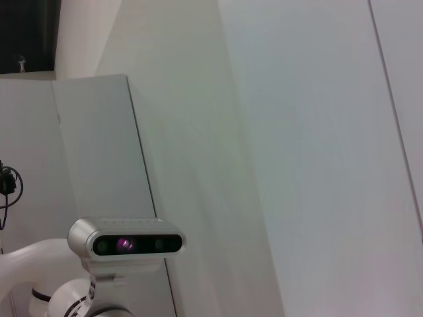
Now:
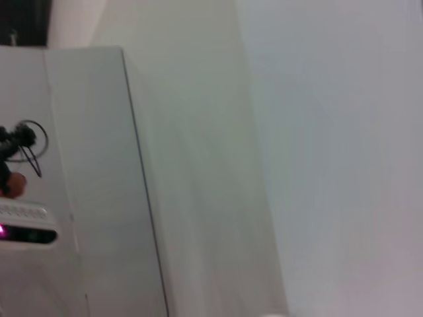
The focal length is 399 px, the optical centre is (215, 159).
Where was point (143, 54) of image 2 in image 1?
[146, 83]
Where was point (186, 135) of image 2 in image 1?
[188, 160]
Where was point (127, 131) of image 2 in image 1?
[133, 156]
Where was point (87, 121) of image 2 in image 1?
[94, 148]
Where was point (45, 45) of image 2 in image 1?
[52, 71]
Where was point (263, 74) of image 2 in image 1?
[253, 112]
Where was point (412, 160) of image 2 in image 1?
[382, 194]
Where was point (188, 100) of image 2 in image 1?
[189, 127]
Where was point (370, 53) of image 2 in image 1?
[342, 100]
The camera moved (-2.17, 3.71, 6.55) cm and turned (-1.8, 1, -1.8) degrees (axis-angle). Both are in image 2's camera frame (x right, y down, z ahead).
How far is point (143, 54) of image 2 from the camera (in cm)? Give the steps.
Match in image 1: (146, 83)
Lens distortion: small
Corrected for the turn = (146, 83) rotated by (1.8, -1, 1.8) degrees = (141, 67)
Parallax in y = 67 - 54 = 13 px
Pixels from centre = 67 - 159 = -92 px
Depth = (focal length · move down - pixels from centre · move ahead) / parallax = (399 · 3.71 - (-92) · 6.55) / 13 = (1480.29 - (-602.6)) / 13 = 2082.89 / 13 = 160.2 cm
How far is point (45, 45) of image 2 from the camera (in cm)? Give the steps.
Match in image 1: (52, 71)
Lens distortion: small
Corrected for the turn = (52, 71) rotated by (1.8, -1, 1.8) degrees = (46, 52)
Parallax in y = 52 - 45 = 7 px, too small to triangulate
Depth by eye ≈ 407.7 cm
